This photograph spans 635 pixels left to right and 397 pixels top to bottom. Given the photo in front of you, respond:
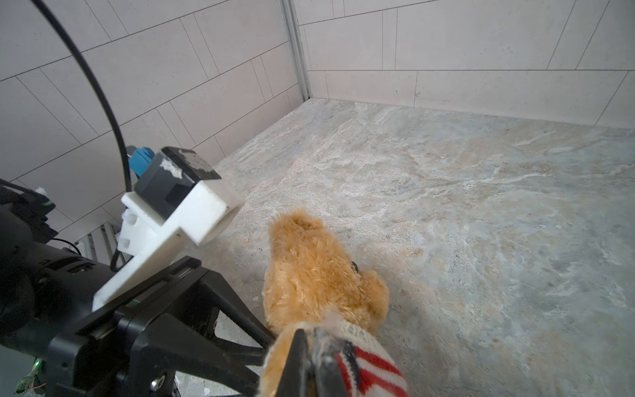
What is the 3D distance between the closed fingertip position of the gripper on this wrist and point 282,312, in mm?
85

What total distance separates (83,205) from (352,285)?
2.223 ft

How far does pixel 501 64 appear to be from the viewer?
1.467 feet

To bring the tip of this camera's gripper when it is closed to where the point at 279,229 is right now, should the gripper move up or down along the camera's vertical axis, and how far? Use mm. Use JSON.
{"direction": "up", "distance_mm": 36}

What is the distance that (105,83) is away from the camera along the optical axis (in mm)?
505

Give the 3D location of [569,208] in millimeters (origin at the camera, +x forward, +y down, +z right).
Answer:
(303, -8, 356)

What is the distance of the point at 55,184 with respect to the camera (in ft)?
1.627

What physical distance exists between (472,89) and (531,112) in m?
0.118

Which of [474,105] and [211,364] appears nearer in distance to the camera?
[211,364]

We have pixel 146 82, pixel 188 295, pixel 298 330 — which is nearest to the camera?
pixel 298 330

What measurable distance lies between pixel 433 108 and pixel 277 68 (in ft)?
1.654

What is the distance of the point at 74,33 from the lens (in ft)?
1.483

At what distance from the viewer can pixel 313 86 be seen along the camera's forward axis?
81.6cm

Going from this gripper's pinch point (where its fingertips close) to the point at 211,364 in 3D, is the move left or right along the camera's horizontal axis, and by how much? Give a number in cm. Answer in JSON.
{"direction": "left", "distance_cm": 5.1}

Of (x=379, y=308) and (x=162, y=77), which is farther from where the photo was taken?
(x=162, y=77)

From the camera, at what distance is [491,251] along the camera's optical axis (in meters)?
0.290

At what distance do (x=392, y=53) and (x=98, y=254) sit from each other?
831 millimetres

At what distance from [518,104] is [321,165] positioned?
1.385 feet

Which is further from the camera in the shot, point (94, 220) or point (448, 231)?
point (94, 220)

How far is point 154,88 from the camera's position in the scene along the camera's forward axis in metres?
0.566

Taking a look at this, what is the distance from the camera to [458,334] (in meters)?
0.240

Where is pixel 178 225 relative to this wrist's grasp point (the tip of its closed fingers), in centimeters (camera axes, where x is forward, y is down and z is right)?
(2.4, -4.5, -6.7)

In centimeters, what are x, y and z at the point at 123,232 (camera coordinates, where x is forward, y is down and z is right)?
(13.4, 1.0, -10.9)

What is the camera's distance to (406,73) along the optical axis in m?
0.574

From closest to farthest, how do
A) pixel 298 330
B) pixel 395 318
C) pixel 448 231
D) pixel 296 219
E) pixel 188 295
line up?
pixel 298 330 → pixel 188 295 → pixel 296 219 → pixel 395 318 → pixel 448 231

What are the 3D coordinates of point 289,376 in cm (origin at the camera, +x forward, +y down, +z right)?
(6.6, 4.5, -0.5)

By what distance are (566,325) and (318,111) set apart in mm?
679
